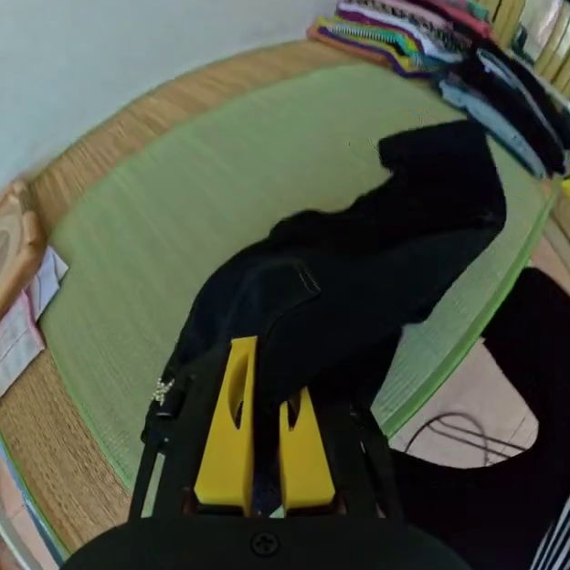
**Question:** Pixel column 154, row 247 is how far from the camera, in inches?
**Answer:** about 18.6in

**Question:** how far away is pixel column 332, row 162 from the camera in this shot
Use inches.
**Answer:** about 22.0in

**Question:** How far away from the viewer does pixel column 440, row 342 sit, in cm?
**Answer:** about 38.7cm

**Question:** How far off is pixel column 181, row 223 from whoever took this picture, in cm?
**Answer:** about 49.2cm

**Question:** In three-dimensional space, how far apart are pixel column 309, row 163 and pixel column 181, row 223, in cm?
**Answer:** about 30.0cm

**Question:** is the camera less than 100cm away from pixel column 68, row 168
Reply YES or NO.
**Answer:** YES

